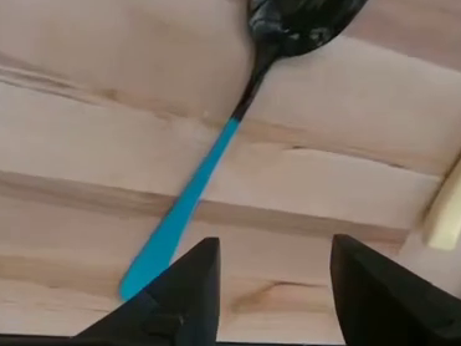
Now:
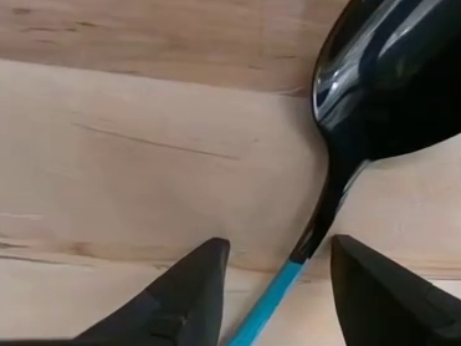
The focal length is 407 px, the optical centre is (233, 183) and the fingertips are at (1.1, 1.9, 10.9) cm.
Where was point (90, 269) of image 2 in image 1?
[118, 112]
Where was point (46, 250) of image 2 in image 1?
[91, 93]
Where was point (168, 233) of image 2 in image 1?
[163, 91]
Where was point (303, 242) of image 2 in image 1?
[238, 109]
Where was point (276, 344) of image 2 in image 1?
[217, 191]
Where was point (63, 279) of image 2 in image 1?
[101, 118]
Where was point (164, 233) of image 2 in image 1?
[161, 91]
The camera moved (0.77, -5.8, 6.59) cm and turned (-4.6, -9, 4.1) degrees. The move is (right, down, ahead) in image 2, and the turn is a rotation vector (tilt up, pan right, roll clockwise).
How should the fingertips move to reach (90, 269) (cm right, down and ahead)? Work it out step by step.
Same point in image 1: (118, 112)
Lens distortion: small
Corrected for the turn = (118, 112) rotated by (4.6, 9, -4.1) degrees = (178, 87)
Shift in y = 87 - 269 = -182 px
Pixels from centre = 87 - 183 = -96 px
Depth = (focal length * move down - pixels from centre * move ahead) / shift = (407 * (-5.8) - (-96) * 6.59) / (-182) = (-2360.6 - (-632.64)) / (-182) = -1727.96 / (-182) = 9.5 cm
Right of the camera = (x - centre x) * depth / focal length = (90 - 233) * 9.5 / 407 = -3.3 cm
Down from the camera = (y - centre y) * depth / focal length = (269 - 183) * 9.5 / 407 = 2.0 cm
From the fingertips = (right, down, depth) - fingertips = (-3.3, 2.0, 9.5) - (1.1, 1.9, 10.9) = (-4.4, 0.1, -1.4) cm
Would closing now pinch that exact spot? maybe
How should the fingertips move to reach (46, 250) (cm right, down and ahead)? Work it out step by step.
Same point in image 1: (91, 93)
Lens distortion: small
Corrected for the turn = (91, 93) rotated by (4.6, 9, -4.1) degrees = (150, 71)
Shift in y = 71 - 250 = -179 px
Pixels from centre = 71 - 183 = -112 px
Depth = (focal length * move down - pixels from centre * move ahead) / shift = (407 * (-5.8) - (-112) * 6.59) / (-179) = (-2360.6 - (-738.08)) / (-179) = -1622.52 / (-179) = 9.1 cm
Right of the camera = (x - centre x) * depth / focal length = (46 - 233) * 9.1 / 407 = -4.2 cm
Down from the camera = (y - centre y) * depth / focal length = (250 - 183) * 9.1 / 407 = 1.5 cm
From the fingertips = (right, down, depth) - fingertips = (-4.2, 1.5, 9.1) - (1.1, 1.9, 10.9) = (-5.3, -0.4, -1.8) cm
Would closing now pinch that exact spot? no
